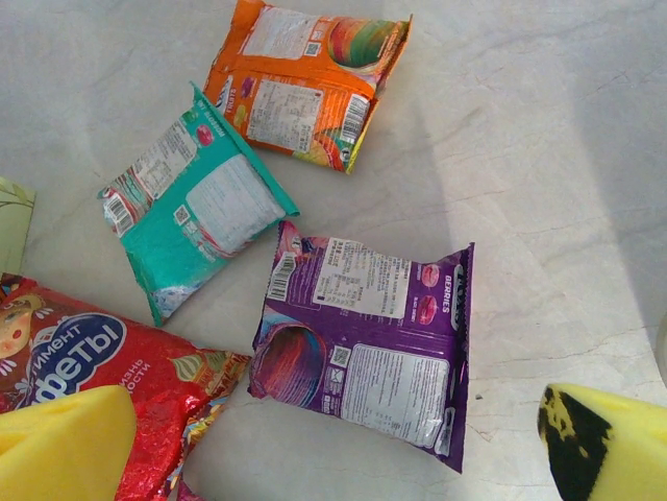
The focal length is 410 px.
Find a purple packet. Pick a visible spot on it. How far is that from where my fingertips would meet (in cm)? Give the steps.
Where the fingertips would meet: pixel (335, 406), depth: about 9.3 cm
Purple packet: pixel (365, 334), depth: about 25.5 cm
Forward = object depth - fingertip depth = 25.5 - 9.3 = 16.2 cm
Right of the fingertips: about 2.1 cm
Down from the fingertips: about 1.6 cm
Total distance = sqrt(forward^2 + right^2 + down^2) = sqrt(16.2^2 + 2.1^2 + 1.6^2) = 16.4 cm
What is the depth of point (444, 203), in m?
0.304
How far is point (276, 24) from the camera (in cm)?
34.3
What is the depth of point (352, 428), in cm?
28.1
